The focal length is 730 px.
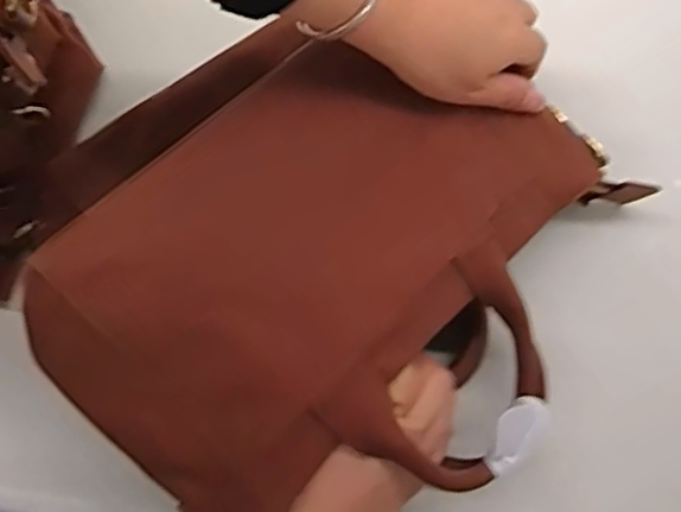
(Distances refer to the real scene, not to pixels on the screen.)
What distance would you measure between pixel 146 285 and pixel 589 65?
0.362 m

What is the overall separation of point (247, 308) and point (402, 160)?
11.1 centimetres

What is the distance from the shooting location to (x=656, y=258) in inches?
18.39

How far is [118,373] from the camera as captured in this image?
354 mm

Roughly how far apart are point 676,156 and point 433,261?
0.227 metres

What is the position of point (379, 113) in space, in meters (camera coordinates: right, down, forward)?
(0.021, -0.076, 0.379)

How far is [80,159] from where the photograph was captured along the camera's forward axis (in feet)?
1.469

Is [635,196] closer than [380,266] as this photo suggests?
No

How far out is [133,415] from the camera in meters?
0.358

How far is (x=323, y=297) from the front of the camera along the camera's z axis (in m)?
0.347

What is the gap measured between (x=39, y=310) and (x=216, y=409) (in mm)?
95

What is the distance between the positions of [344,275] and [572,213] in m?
0.189

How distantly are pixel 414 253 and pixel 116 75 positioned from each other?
29.3 cm

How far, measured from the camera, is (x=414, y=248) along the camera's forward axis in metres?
0.369

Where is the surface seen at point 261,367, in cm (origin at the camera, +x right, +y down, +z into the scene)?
(-3.5, 5.0, 33.9)

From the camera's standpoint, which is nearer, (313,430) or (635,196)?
(313,430)

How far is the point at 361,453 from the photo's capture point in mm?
358

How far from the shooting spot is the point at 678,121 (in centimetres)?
48.9

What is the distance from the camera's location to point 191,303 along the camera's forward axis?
1.118ft

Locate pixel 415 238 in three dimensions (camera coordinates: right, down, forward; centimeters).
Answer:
(3.9, -1.0, 37.1)
